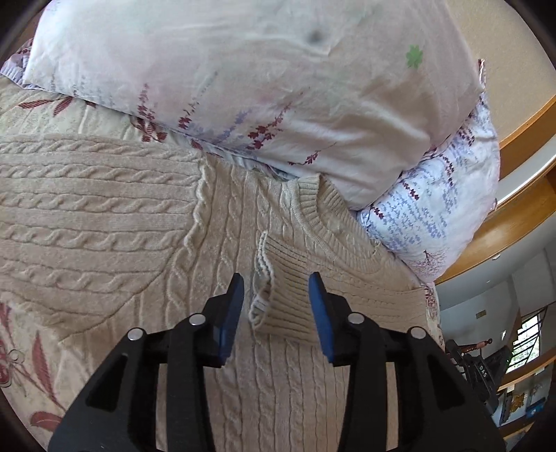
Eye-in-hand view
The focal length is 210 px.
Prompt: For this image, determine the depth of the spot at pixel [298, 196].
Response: ~21.6 cm

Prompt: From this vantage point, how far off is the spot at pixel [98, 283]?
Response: ~8.2 cm

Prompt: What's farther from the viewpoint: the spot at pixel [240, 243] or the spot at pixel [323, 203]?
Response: the spot at pixel [323, 203]

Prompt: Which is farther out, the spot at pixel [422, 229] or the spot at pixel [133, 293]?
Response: the spot at pixel [422, 229]

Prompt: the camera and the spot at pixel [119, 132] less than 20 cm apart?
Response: yes

